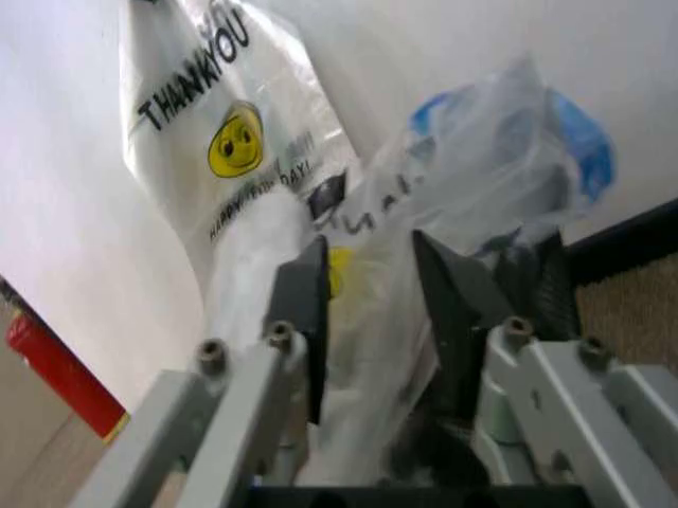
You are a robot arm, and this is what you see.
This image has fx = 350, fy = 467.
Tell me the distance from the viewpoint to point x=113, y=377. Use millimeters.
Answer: Point x=113, y=377 sits about 895 millimeters away.
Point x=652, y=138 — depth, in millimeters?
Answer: Estimated at 354 millimeters.
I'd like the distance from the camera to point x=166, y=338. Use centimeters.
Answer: Somewhere near 74.4 centimeters.
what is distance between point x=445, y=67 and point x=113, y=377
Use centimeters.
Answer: Looks like 95.4 centimeters.
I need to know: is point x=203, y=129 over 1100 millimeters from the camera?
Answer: No.
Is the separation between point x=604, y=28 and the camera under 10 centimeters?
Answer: No.
